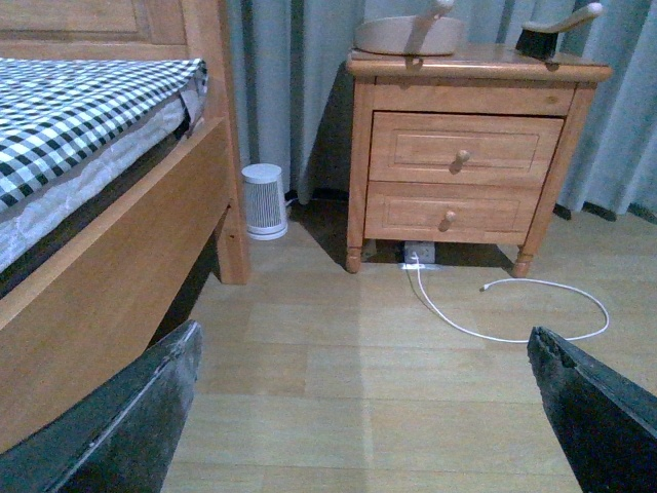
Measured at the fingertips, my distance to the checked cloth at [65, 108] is 42.7 centimetres.
